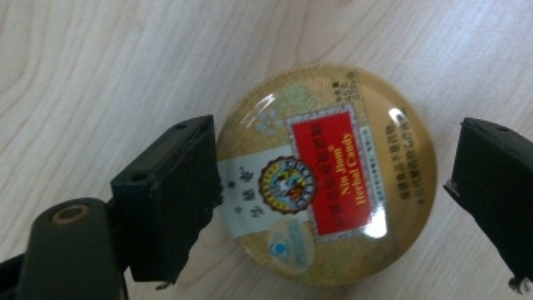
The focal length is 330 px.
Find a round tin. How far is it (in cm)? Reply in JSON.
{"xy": [325, 151], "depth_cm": 10.0}
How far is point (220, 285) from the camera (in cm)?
13.0
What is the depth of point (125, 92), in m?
0.125
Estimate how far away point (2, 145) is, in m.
0.128
